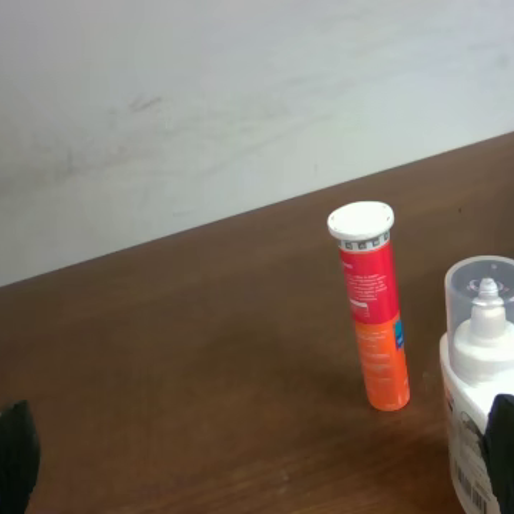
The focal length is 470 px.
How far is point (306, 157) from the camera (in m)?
0.615
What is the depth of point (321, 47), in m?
0.557
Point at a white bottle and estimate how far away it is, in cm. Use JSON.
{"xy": [487, 370], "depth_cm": 18.0}
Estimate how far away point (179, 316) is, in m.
0.461
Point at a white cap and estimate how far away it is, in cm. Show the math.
Location: (360, 220)
Edges: (327, 221), (393, 221)
Apparent size = 393 - 327 = 66 px
Actual size: about 3.4 cm
Depth = focal length * actual size / apparent size = 470 * 3.4 / 66 = 24.2 cm
